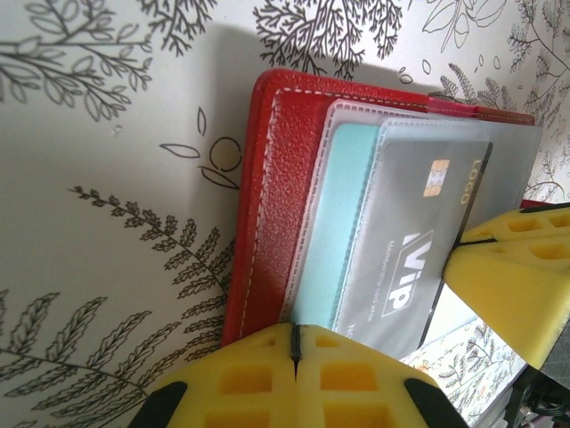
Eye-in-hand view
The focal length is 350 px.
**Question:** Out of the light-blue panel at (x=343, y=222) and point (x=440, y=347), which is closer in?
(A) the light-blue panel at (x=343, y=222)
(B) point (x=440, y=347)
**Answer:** (A)

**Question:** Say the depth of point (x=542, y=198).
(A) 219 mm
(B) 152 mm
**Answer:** (A)

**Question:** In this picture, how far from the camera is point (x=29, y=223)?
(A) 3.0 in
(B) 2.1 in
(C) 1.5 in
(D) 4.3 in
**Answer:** (B)

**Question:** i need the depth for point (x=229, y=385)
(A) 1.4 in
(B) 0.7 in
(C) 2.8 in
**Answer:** (C)

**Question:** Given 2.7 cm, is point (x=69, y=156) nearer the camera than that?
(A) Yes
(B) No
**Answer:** (B)

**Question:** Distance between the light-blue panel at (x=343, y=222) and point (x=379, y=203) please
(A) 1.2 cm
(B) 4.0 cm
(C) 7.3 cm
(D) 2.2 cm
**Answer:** (A)

